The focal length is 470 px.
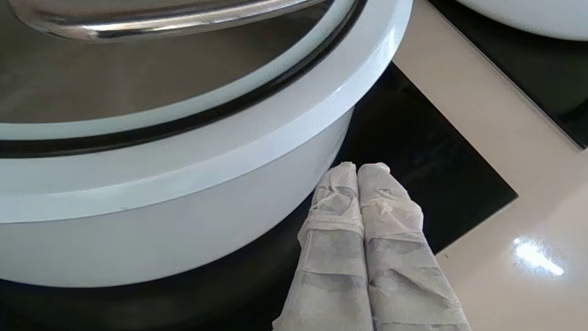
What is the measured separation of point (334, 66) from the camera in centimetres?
20.3

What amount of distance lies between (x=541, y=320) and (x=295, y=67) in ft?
0.763

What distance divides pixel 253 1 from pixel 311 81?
0.064 metres

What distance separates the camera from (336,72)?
7.89 inches

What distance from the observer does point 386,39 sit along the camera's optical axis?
21.5cm

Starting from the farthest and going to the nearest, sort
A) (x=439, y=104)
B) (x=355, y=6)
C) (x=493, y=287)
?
(x=439, y=104) > (x=493, y=287) > (x=355, y=6)

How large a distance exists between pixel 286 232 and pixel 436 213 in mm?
107

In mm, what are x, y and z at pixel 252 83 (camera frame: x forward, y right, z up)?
(192, -16, 33)

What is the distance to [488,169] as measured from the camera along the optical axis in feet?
1.129

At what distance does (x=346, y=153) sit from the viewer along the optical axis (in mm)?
339

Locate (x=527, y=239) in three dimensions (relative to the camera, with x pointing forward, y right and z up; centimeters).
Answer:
(31.7, 16.6, -5.2)

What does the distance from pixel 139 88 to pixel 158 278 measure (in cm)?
15.0

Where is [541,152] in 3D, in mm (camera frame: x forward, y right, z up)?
(359, 196, 10)

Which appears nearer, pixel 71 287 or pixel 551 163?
pixel 71 287

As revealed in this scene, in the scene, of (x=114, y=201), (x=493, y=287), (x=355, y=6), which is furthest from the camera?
(x=493, y=287)

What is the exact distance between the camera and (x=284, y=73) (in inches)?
7.74

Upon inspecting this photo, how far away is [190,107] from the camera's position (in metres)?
0.182

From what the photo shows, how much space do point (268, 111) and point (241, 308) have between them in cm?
13.7

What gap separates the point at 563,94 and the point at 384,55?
26.4 cm

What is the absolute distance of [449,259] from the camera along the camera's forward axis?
30.3 cm

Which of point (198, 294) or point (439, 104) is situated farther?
point (439, 104)

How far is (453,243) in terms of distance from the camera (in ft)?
1.015

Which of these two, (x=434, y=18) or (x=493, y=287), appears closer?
(x=493, y=287)
